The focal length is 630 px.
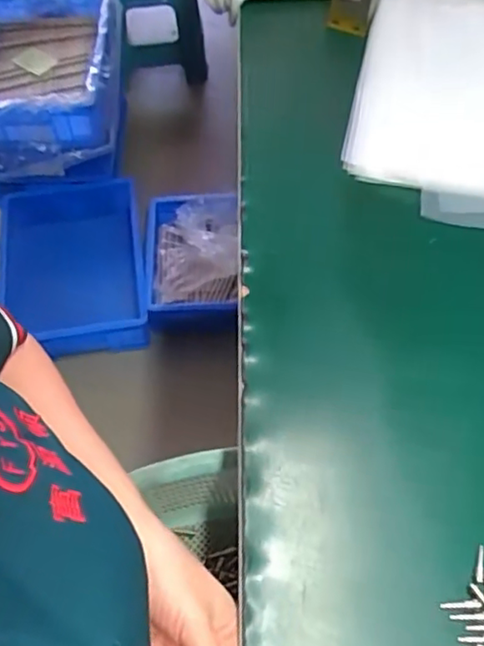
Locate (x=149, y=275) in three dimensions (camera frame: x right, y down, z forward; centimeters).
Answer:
(-18.0, -9.1, 121.7)

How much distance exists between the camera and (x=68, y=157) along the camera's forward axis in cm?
122.8

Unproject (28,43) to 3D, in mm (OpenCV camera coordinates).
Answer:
(-424, -553, 1252)

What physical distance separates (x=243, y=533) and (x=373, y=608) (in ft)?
0.31

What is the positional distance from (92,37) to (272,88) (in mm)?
735

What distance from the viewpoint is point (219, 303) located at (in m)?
1.19

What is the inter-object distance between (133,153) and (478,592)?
1.53 meters

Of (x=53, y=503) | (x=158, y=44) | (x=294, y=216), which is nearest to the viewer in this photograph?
(x=53, y=503)

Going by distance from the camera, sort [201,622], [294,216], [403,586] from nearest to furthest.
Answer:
[201,622], [403,586], [294,216]

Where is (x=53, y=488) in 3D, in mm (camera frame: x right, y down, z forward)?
(-85, 74, 274)

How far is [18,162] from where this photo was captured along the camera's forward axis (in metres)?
1.21

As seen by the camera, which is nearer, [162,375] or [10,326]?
[10,326]

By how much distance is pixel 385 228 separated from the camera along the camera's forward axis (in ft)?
1.82

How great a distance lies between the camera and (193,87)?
1.57 metres

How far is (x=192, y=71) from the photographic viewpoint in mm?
1527

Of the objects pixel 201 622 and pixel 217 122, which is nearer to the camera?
pixel 201 622

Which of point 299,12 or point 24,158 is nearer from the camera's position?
point 299,12

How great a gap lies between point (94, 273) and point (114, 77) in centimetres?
38.3

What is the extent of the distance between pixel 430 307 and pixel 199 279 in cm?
76.0

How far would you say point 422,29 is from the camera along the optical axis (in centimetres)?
65.8

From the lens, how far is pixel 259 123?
0.71 m

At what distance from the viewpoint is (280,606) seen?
0.39m

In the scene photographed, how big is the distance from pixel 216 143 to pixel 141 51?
0.29 meters
